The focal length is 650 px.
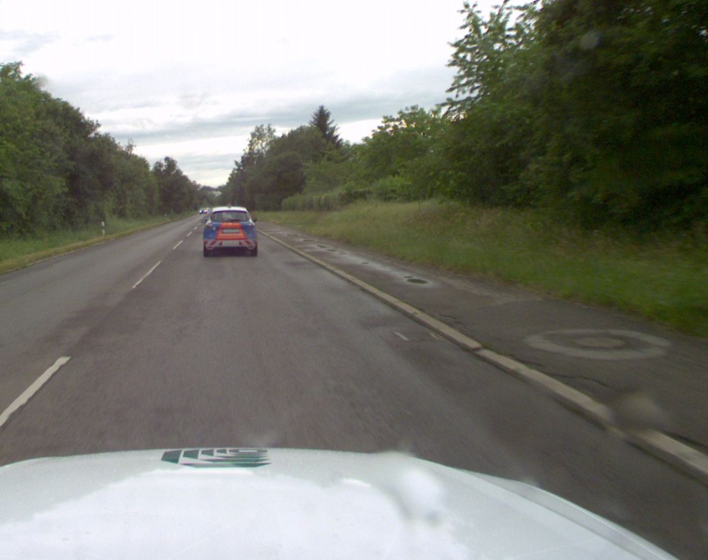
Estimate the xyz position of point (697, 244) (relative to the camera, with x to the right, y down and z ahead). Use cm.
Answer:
(556, -69, 1264)

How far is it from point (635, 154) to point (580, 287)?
5673mm

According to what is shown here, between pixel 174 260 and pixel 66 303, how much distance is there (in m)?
8.04

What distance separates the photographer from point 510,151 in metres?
21.9

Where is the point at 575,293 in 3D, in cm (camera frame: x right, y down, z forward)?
(282, 12, 980)

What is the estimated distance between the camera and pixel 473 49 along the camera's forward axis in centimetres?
2135

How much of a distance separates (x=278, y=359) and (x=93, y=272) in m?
10.8

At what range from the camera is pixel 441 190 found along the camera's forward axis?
2747 centimetres

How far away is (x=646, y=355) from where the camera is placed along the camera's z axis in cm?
684

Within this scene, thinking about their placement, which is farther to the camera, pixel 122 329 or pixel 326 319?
pixel 326 319

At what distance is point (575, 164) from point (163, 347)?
35.0ft

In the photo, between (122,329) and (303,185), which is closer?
(122,329)

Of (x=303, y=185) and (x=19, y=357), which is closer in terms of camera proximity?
(x=19, y=357)

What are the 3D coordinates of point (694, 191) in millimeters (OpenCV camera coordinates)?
(6125, -1750, 13901)

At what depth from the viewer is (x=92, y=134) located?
41.9m

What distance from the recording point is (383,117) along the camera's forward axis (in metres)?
53.4

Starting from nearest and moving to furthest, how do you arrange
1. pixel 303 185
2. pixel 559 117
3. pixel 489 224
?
1. pixel 559 117
2. pixel 489 224
3. pixel 303 185

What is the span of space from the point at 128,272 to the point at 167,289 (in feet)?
12.8

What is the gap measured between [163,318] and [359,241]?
13.9 m

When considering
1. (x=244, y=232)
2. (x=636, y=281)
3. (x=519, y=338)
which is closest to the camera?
(x=519, y=338)

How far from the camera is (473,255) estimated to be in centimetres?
1336

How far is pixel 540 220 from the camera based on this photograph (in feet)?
60.9

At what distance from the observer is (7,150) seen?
27.5 m
